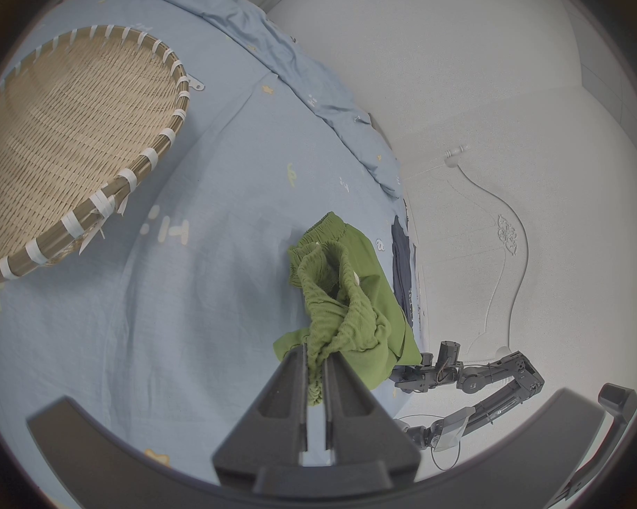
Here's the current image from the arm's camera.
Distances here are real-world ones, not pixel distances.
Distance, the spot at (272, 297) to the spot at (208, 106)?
Approximately 0.299 m.
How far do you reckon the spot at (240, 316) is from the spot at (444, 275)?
Approximately 1.014 m.
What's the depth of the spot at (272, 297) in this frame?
Approximately 0.228 m.
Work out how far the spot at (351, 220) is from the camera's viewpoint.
Approximately 0.455 m.
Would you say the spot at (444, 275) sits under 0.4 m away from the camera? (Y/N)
N.
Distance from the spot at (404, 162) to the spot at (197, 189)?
Approximately 1.614 m.
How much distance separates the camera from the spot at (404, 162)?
Approximately 1.339 m.
